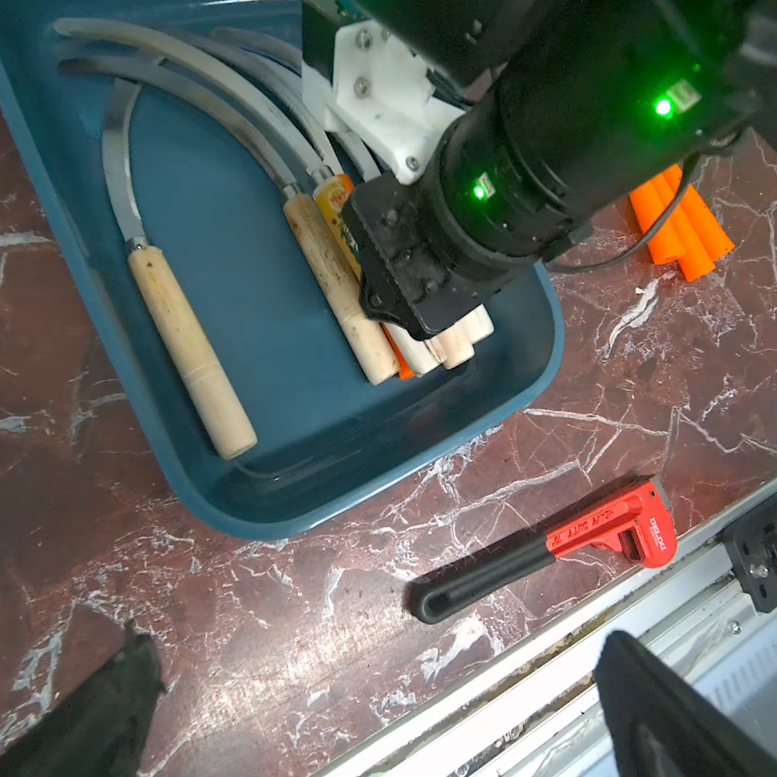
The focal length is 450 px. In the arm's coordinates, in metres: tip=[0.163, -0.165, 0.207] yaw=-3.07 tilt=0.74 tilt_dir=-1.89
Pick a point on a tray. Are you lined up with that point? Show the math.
Tray: at (317, 511)
Where the gripper would land, going straight down: (273, 550)
Gap right in the picture: about 0.012 m
Gap up in the picture: about 0.023 m
Picture right, in the arm's axes = (cos(yaw), sin(yaw)) = (cos(-3.07), sin(-3.07)) = (-0.997, -0.072)
Picture up, in the arm's axes = (-sin(yaw), cos(yaw)) = (0.072, -0.997)
Move = gap right * picture right + gap up * picture up = 0.012 * (-0.997, -0.072) + 0.023 * (0.072, -0.997) = (-0.010, -0.024) m
New position = tip + move = (0.163, -0.165) + (-0.010, -0.024) = (0.153, -0.189) m
Distance to move = sqrt((-0.010)^2 + (-0.024)^2) = 0.026 m
Lined up (within 0.02 m)? 0.026 >= 0.02, so no
